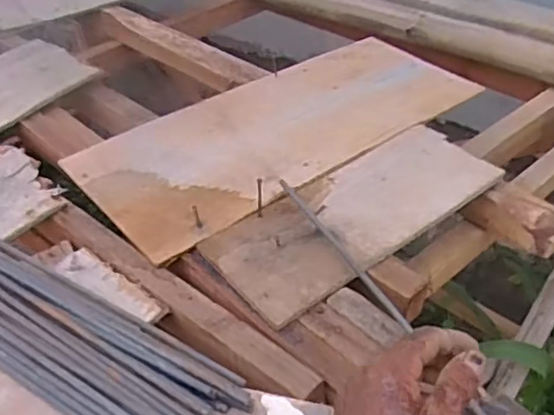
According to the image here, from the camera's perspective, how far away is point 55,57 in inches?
42.90

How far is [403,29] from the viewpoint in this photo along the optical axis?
3.958 ft

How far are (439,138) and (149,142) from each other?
392 millimetres

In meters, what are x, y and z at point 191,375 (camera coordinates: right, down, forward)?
(-0.074, 0.146, 0.553)

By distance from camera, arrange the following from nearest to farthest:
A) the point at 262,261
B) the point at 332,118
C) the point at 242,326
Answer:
the point at 242,326, the point at 262,261, the point at 332,118

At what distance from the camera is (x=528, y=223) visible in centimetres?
76.2

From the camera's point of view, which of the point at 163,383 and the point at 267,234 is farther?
the point at 267,234

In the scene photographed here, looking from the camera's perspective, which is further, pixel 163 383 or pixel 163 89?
pixel 163 89

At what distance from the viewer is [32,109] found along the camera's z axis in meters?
0.963

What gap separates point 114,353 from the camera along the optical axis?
0.576 m

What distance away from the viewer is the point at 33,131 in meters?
0.918

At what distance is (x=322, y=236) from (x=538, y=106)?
1.917 ft

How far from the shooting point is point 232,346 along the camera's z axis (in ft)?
1.968

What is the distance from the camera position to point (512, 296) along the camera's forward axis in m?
1.772

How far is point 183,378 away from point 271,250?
19.2cm

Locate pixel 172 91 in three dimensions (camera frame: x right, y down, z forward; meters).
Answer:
(-0.412, -0.461, 2.517)

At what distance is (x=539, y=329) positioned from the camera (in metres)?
1.249

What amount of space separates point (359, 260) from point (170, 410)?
259 millimetres

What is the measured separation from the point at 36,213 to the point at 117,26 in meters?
0.586

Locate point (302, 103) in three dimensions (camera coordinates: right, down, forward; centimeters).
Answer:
(3.8, -15.3, 93.1)

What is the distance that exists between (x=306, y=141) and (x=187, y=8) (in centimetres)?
73.4

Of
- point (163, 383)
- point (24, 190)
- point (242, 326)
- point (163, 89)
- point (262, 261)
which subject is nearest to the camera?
point (163, 383)
